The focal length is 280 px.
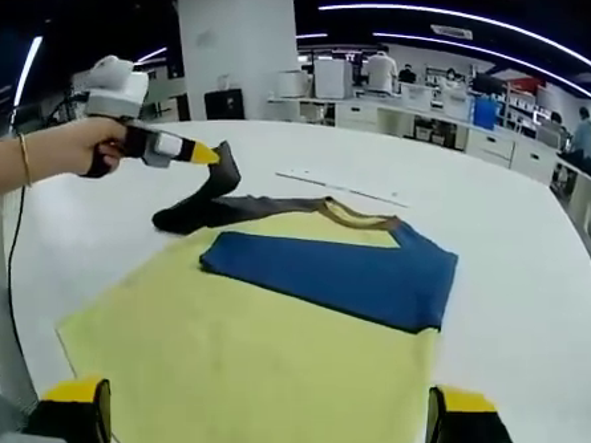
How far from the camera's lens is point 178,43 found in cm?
278.7

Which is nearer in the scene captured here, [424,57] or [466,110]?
[466,110]

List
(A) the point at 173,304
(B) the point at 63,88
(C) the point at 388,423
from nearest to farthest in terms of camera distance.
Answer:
(C) the point at 388,423
(A) the point at 173,304
(B) the point at 63,88

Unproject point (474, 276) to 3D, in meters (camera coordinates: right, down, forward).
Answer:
(0.238, 0.063, 0.309)

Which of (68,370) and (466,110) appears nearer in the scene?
(68,370)

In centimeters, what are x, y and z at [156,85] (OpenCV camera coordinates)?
(-268.0, -286.2, 468.0)

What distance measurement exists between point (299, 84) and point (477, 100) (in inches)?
63.69

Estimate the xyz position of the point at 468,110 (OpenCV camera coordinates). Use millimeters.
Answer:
(1432, -949, 1867)

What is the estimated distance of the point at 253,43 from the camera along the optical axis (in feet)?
8.275

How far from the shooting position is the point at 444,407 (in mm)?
74

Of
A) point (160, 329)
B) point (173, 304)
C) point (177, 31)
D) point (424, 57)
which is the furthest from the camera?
point (424, 57)

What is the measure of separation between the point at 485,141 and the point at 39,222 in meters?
2.543

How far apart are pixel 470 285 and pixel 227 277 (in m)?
0.300

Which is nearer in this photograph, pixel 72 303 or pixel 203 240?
pixel 72 303

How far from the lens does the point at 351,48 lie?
16.470ft

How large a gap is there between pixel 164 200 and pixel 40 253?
27.7 centimetres

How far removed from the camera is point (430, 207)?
47.7 cm

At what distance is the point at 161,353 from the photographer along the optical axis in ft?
0.703

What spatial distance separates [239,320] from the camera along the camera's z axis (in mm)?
256

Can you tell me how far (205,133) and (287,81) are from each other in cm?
170.7

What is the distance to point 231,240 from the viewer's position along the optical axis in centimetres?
37.0

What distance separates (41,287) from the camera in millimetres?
281

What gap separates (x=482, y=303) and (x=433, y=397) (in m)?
0.247
